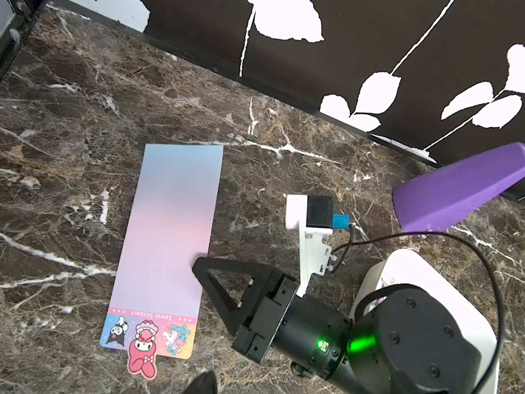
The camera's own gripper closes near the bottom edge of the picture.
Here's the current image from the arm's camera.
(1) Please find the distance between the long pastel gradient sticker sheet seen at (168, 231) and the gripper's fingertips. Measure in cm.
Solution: 28.9 cm
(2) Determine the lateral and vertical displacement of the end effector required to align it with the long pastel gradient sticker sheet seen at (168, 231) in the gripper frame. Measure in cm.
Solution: 15.7 cm to the left; 6.2 cm down
